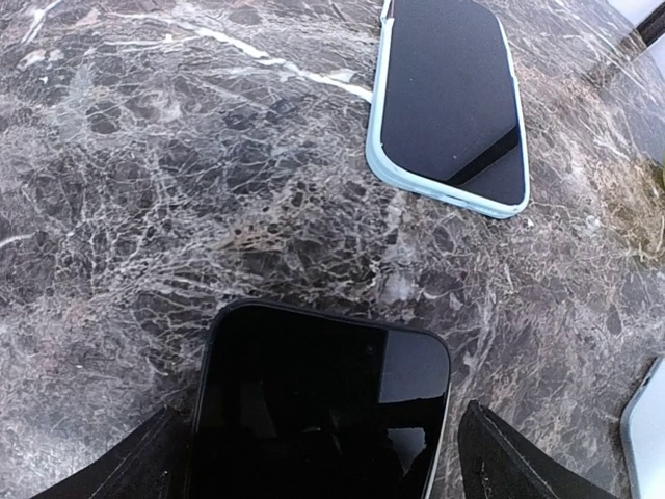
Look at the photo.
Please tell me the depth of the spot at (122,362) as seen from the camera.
Maybe 3.9 inches.

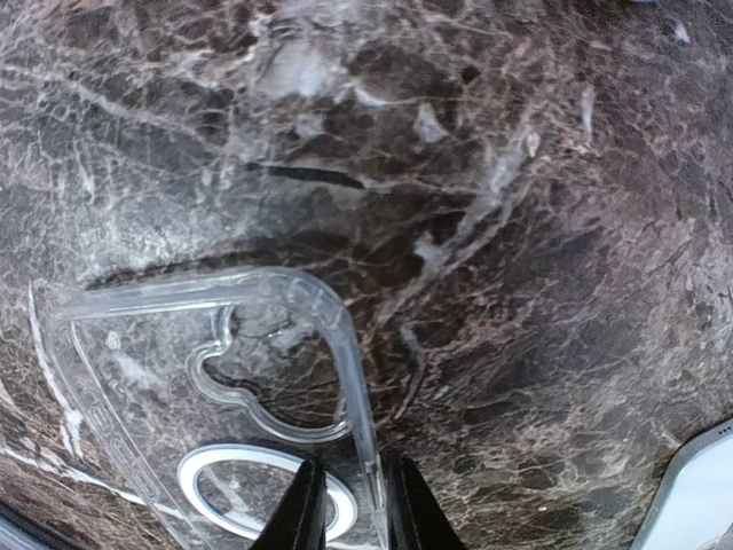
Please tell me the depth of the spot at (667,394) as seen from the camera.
Maybe 3.3 inches.

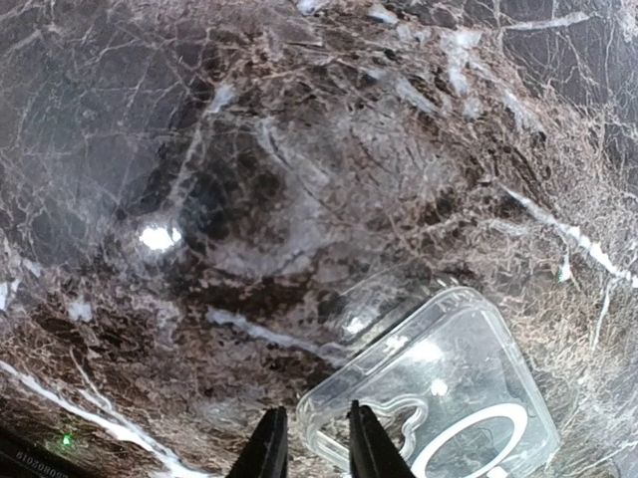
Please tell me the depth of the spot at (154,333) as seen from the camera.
Maybe 3.5 inches.

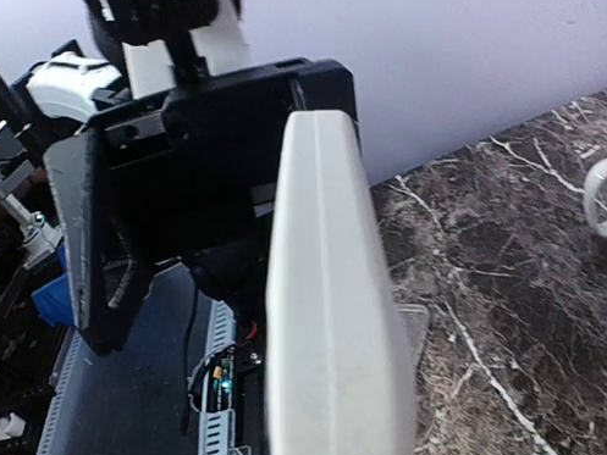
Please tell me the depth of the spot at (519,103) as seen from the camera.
Maybe 24.2 inches.

